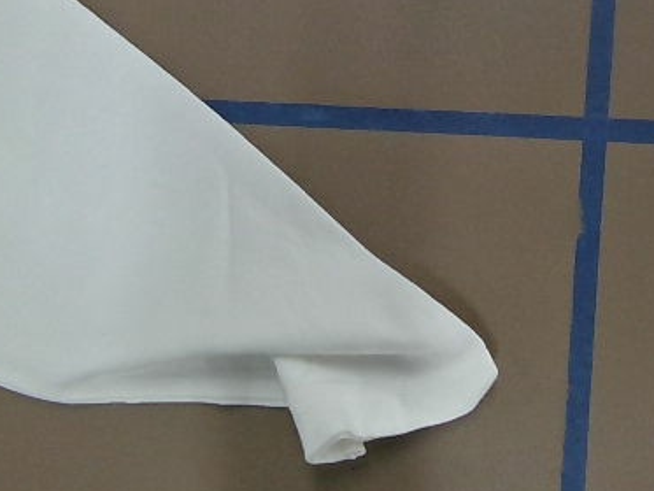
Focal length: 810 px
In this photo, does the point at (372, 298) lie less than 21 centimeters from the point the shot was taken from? no
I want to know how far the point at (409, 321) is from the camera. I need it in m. 0.339 meters
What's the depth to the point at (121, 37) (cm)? 36.6 centimeters
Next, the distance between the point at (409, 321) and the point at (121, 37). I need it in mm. 179 millimeters
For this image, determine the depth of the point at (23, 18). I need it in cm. 37.4 centimeters
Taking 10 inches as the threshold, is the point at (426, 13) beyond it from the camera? yes
